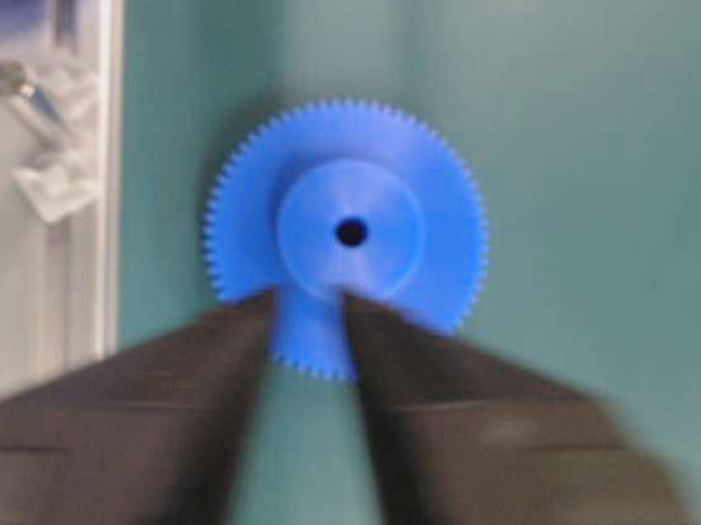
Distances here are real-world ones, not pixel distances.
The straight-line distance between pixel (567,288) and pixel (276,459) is 11.3 centimetres.
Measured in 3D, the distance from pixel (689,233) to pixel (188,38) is 18.2 centimetres.
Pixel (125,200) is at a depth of 25.1 centimetres.
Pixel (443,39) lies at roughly 27.1 centimetres from the camera.
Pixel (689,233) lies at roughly 27.7 centimetres from the camera.
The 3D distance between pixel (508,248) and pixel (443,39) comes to 7.4 centimetres.
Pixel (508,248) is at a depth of 27.0 centimetres.
